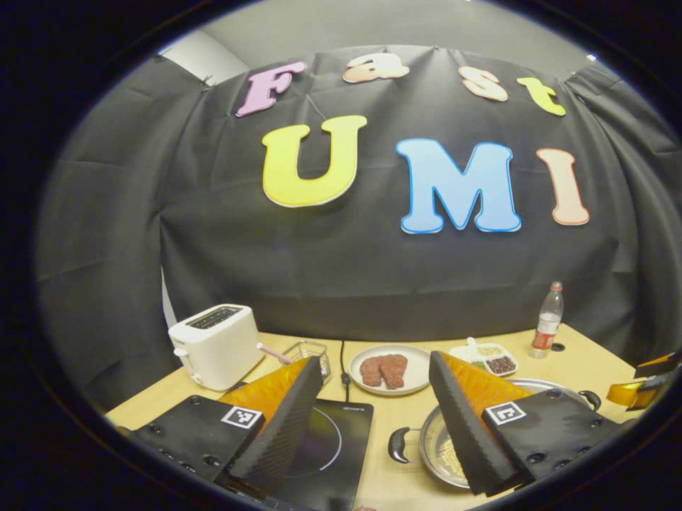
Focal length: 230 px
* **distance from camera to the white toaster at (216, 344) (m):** 0.409
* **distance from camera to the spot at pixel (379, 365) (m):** 0.489
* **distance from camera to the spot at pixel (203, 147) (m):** 0.746
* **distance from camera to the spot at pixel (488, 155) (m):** 0.525
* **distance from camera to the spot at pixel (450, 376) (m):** 0.099
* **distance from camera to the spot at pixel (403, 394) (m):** 0.371
